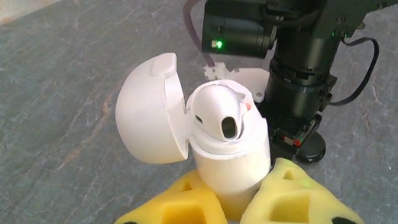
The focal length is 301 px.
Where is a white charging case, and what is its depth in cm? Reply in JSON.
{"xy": [230, 156], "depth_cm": 7.2}
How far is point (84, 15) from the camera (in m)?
0.56
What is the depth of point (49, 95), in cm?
44.2
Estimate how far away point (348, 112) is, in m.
0.47
